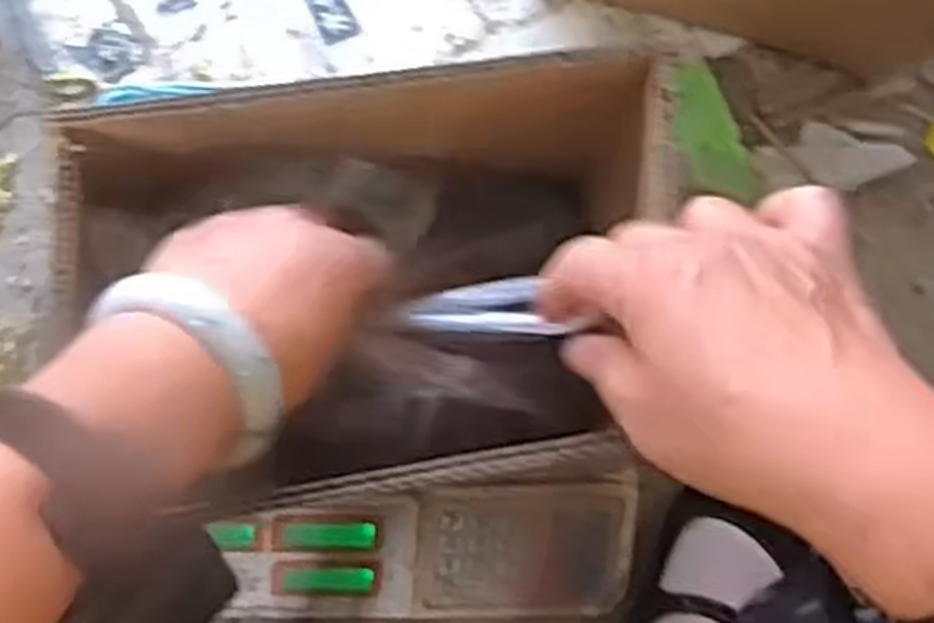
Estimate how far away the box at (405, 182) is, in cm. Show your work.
Endpoints: (58, 208), (675, 208)
True size ≈ 24.9 cm
Size in the image = 675 − 58 = 617 px
Focal length ≈ 1170 px
Distance = focal length × true size ÷ size in the image = 1170 × 24.9 ÷ 617 = 47.2 cm
